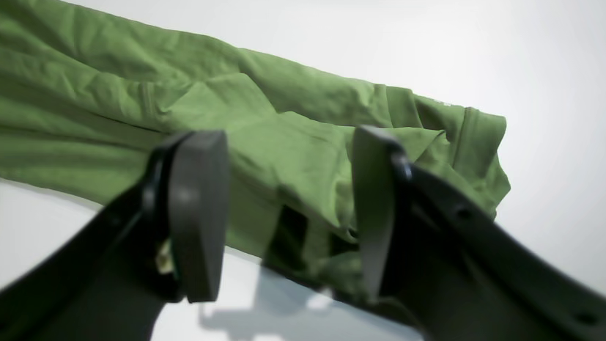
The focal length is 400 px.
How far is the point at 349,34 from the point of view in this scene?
1.146 feet

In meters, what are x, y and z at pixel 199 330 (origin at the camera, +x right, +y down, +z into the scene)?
(-0.070, 0.108, 0.270)

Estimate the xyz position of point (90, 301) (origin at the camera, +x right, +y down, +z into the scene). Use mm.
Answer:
(-34, 21, 64)

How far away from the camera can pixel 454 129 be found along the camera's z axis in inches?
11.82

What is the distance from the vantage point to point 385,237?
0.092m

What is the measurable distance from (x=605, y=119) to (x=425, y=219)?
35.9 cm

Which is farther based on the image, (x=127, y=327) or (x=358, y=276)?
(x=358, y=276)

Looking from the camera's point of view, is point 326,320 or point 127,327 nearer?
point 127,327

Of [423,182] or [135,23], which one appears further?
[135,23]

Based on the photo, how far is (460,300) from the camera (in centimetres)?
7.1

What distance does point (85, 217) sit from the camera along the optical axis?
295 mm

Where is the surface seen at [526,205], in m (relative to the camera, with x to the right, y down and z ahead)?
(0.171, 0.027, 0.315)

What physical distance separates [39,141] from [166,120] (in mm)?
106

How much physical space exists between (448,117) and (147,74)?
0.239m

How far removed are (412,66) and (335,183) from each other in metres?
0.136

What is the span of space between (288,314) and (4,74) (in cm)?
29.1

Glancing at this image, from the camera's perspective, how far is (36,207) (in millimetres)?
295

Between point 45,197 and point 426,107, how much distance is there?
0.978 feet

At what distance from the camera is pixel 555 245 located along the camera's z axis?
0.308m

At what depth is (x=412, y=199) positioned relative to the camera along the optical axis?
8.6cm

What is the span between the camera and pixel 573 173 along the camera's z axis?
0.328 m
